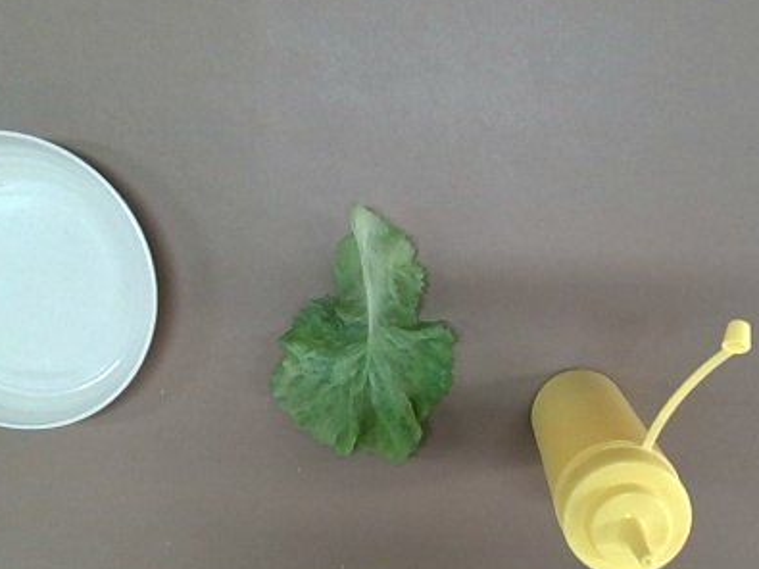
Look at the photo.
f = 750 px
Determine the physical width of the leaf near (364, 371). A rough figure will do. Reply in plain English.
To fit around the leaf near (364, 371), the fingers should spread 111 mm.
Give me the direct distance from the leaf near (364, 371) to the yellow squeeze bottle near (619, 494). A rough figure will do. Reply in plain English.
Between the leaf near (364, 371) and the yellow squeeze bottle near (619, 494), the distance is 210 mm.
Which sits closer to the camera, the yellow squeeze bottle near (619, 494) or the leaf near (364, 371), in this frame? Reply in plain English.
Comparing the yellow squeeze bottle near (619, 494) with the leaf near (364, 371), the nearer to the camera is the yellow squeeze bottle.
